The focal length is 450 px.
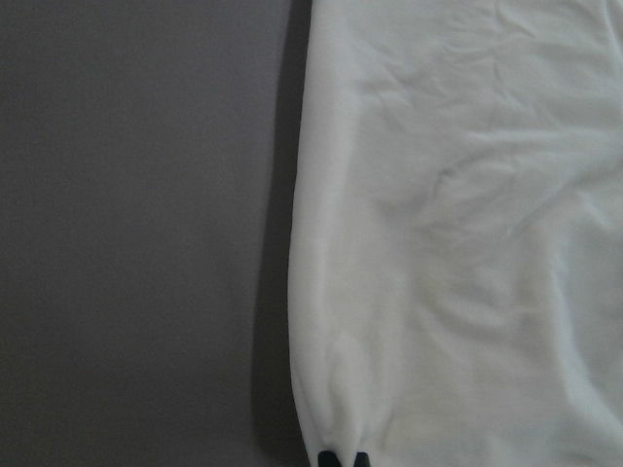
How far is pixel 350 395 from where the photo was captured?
0.16 metres

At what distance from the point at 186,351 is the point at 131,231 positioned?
47 millimetres

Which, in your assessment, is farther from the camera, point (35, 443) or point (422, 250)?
point (422, 250)

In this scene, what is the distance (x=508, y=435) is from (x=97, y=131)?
0.648ft

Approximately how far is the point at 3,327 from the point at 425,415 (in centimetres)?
15.1

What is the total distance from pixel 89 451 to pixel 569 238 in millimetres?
207

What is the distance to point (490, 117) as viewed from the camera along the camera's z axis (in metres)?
0.20

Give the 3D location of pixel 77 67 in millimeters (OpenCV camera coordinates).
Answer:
(-84, -60, 162)

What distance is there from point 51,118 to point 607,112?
0.799 ft

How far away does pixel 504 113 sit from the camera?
20.2cm

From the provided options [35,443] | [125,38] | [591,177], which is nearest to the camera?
[35,443]

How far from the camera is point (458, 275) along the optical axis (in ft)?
0.62

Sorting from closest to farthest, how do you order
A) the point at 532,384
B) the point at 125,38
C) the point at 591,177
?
1. the point at 125,38
2. the point at 532,384
3. the point at 591,177

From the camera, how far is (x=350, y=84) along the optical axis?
18.5 centimetres

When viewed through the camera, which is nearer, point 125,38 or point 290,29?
point 125,38

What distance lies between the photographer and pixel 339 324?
0.17 m

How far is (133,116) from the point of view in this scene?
165 millimetres

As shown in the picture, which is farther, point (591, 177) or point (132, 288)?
point (591, 177)

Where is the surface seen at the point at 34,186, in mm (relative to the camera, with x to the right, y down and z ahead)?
(-93, -17, 152)

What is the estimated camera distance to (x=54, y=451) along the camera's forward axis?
14.3 centimetres

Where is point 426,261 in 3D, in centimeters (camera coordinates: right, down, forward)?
(4.7, 1.0, 18.6)

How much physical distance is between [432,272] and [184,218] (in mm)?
101

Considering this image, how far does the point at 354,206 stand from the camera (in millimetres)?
179
